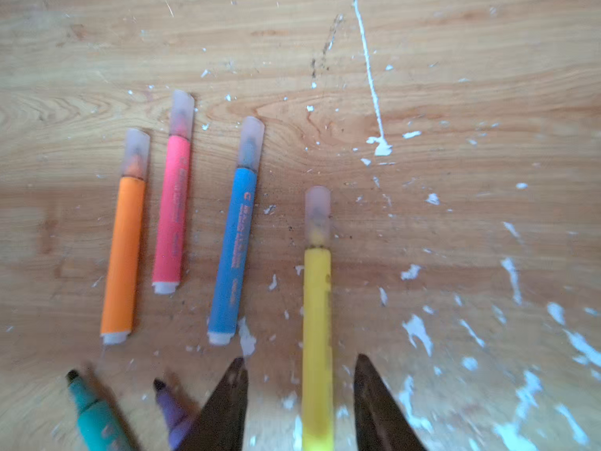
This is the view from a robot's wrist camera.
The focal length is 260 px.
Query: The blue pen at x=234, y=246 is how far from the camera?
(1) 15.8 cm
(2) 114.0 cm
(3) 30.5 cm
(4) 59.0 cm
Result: (1)
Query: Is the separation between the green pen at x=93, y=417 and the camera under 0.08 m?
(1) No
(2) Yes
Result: (1)
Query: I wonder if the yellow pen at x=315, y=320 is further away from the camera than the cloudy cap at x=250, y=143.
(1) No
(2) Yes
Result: (1)
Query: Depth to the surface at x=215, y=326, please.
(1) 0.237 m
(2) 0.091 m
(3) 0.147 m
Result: (3)
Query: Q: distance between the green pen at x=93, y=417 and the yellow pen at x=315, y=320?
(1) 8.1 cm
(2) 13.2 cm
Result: (2)
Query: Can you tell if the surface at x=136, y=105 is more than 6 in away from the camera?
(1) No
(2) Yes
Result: (2)
